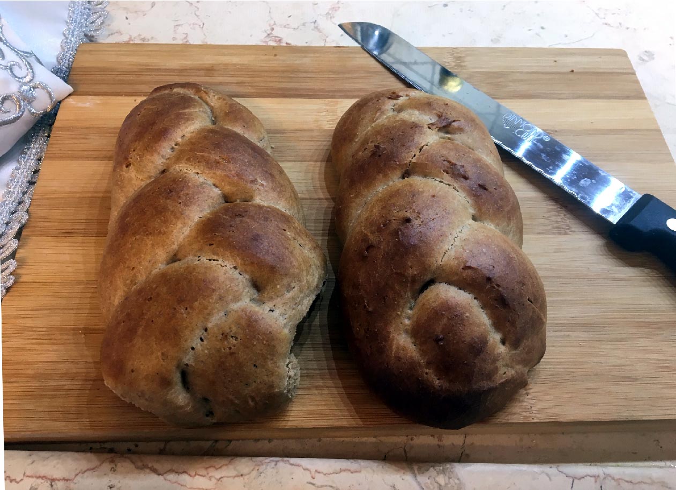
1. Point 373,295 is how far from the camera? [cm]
around 36.1cm
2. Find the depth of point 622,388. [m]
around 0.394m
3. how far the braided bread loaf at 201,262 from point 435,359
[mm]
around 134mm
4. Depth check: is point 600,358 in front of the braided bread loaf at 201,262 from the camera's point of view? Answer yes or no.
no
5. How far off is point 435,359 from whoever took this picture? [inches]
around 13.6in
